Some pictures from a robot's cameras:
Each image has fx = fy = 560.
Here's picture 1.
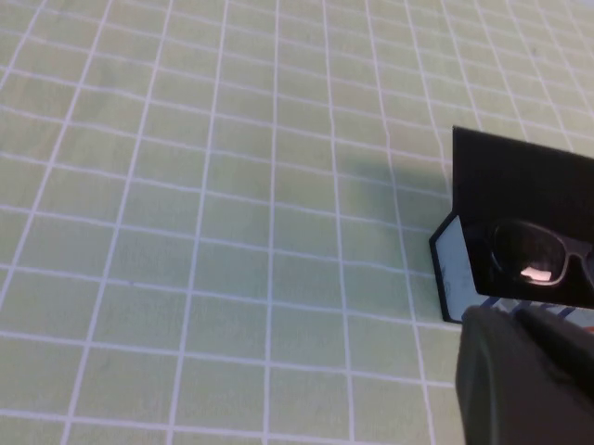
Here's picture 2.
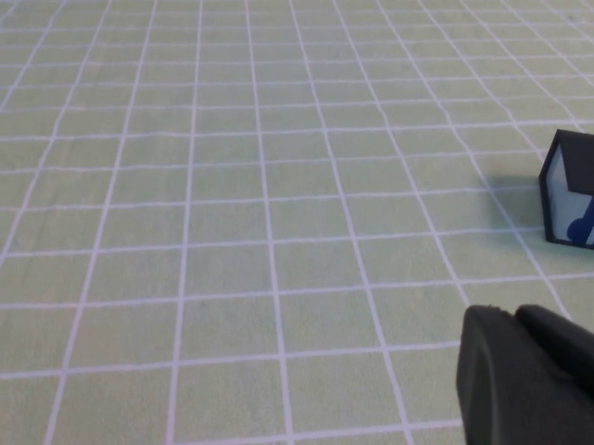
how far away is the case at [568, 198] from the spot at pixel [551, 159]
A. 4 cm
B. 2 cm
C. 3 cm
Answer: A. 4 cm
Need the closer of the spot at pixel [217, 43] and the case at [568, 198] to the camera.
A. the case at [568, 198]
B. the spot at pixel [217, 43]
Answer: A. the case at [568, 198]
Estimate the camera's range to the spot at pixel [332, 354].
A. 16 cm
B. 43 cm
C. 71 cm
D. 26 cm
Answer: D. 26 cm
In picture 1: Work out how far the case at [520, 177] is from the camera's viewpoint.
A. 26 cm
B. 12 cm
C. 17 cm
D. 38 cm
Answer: D. 38 cm
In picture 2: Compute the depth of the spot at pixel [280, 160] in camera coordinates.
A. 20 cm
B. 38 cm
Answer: B. 38 cm
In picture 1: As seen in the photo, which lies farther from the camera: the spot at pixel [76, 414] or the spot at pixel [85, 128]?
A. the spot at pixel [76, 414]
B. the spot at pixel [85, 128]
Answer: B. the spot at pixel [85, 128]
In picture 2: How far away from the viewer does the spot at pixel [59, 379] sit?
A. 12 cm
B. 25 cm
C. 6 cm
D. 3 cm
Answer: B. 25 cm
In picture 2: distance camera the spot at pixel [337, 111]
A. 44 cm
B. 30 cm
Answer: A. 44 cm
